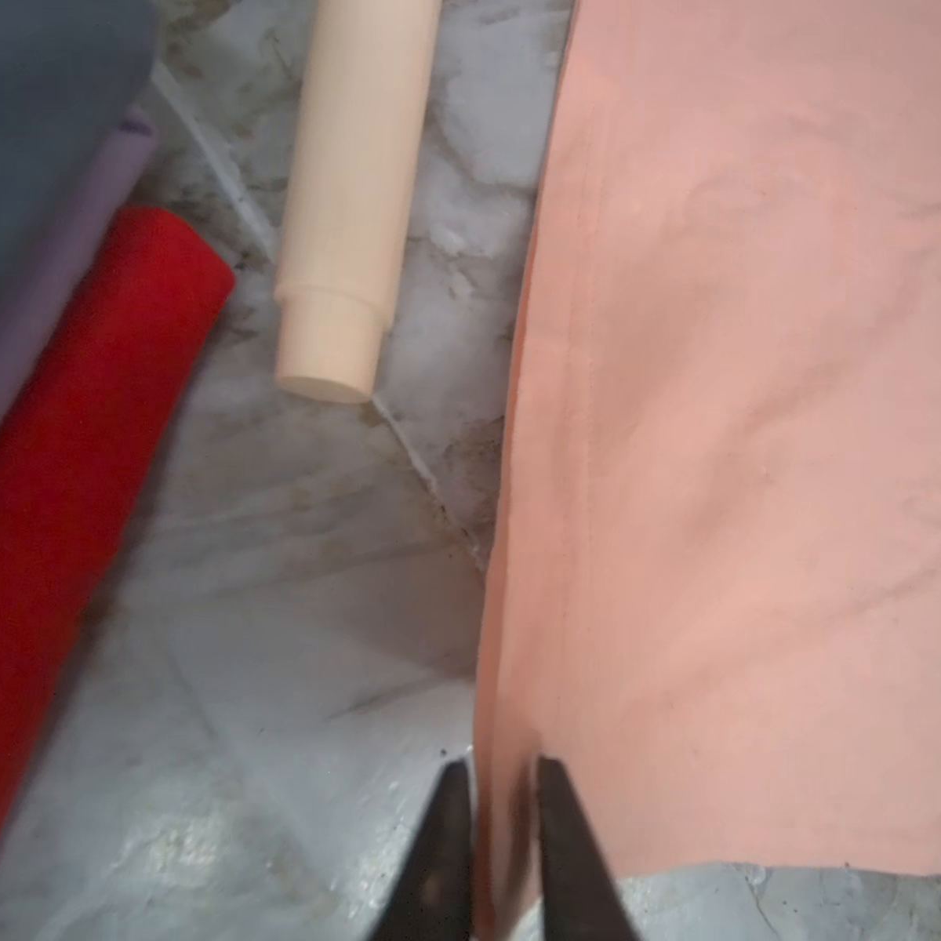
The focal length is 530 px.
- Camera view: the smooth beige stick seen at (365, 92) left or right of the gripper?
- Left
- Vertical offset of the smooth beige stick w.r.t. gripper axis, tool frame. Answer in centimetres.
- Up by 11.2 cm
- how far in front of the tool tip is the smooth beige stick, along the approach
Answer in centimetres.
- 9.7 cm
